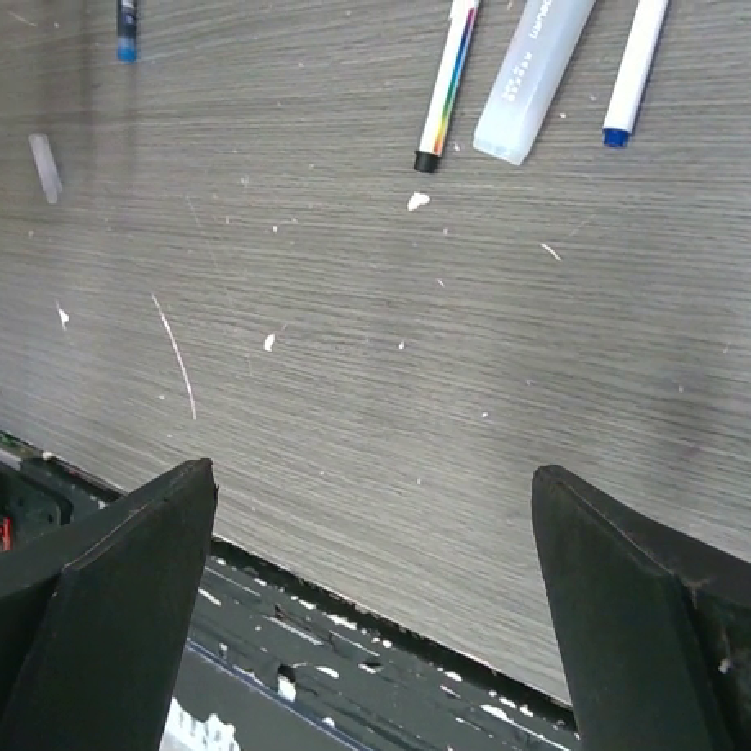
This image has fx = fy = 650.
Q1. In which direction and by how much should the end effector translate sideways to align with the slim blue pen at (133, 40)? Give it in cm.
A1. Laterally, the slim blue pen at (133, 40) lies away from the gripper tips by 14.1 centimetres left.

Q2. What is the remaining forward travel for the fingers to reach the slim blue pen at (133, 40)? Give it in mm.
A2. Moving straight along its axis, the tool tip reaches the level of the slim blue pen at (133, 40) after 314 millimetres.

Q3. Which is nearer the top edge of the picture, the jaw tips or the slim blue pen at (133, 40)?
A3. The slim blue pen at (133, 40) is nearer the top of the picture than the jaw tips.

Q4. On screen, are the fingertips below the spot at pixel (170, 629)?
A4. No.

